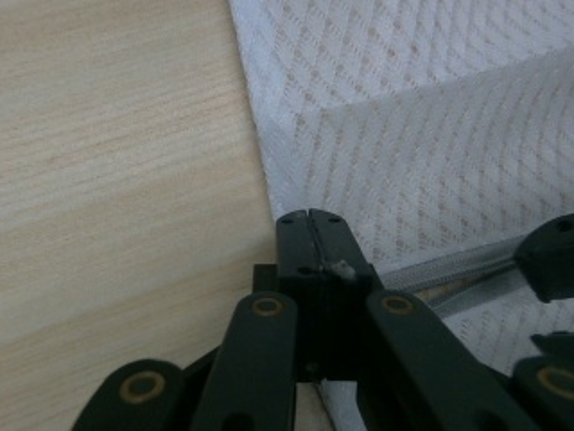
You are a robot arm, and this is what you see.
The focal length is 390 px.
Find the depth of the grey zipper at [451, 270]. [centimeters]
11.2 centimeters.
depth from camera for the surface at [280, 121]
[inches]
4.6 inches.
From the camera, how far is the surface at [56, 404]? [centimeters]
10.1 centimeters.
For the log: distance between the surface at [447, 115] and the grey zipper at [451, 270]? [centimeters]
5.1 centimeters.
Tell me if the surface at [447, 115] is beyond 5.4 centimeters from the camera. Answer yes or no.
Yes.
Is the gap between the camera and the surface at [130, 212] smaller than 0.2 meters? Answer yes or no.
Yes.
